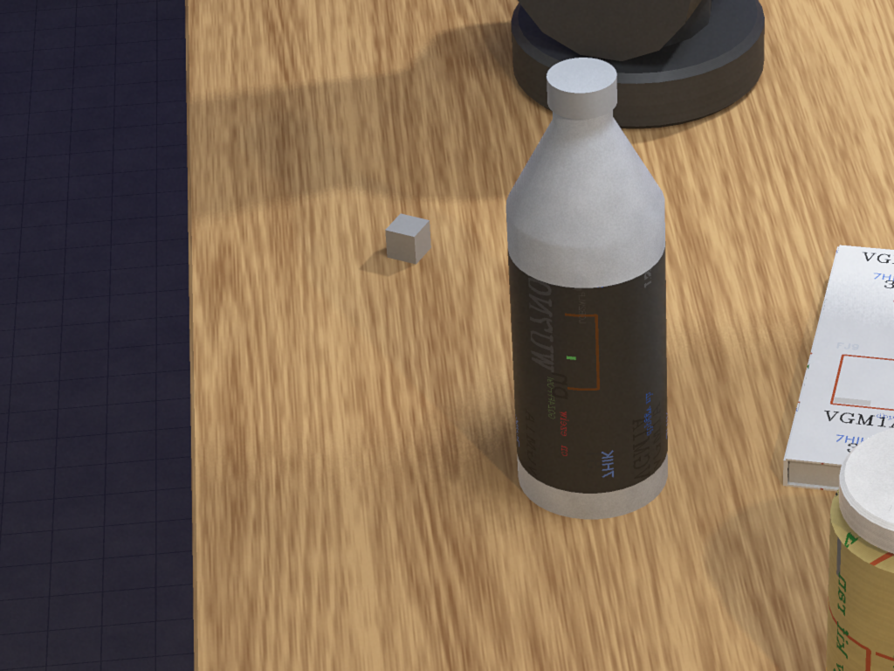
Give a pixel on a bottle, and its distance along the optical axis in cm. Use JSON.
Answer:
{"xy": [587, 307], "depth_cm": 136.2}

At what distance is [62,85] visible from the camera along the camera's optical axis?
144.16 inches

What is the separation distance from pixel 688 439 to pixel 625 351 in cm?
11.0

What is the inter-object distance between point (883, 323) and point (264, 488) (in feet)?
1.03

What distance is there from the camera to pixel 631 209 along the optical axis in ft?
4.42

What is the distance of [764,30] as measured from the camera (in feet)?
5.71

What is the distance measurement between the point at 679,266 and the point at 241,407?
0.24 metres

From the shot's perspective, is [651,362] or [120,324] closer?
[651,362]

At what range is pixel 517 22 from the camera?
5.718 ft

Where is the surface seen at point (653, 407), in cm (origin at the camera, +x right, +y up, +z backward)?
(9.3, -3.3, -140.9)

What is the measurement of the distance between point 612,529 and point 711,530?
0.04 metres

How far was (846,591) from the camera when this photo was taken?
1.26 metres

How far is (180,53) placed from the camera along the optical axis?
146.03 inches

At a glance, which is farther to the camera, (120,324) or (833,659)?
(120,324)

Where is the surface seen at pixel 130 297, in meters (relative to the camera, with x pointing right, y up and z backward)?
(-0.333, 0.040, -3.287)

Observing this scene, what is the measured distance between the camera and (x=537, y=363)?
4.561ft

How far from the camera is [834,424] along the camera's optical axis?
1453mm

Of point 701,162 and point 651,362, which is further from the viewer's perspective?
point 701,162
